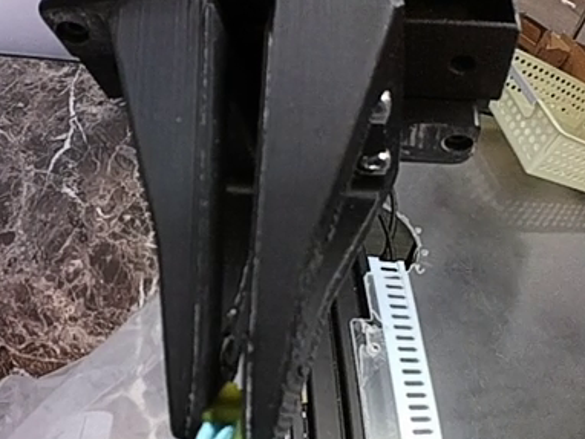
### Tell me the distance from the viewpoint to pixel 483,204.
0.615 metres

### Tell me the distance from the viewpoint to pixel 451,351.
0.450 metres

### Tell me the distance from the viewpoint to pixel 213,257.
0.084 metres

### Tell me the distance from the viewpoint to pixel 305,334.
0.089 metres

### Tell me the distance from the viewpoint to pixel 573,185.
0.685 metres

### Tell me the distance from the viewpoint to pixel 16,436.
0.294 metres

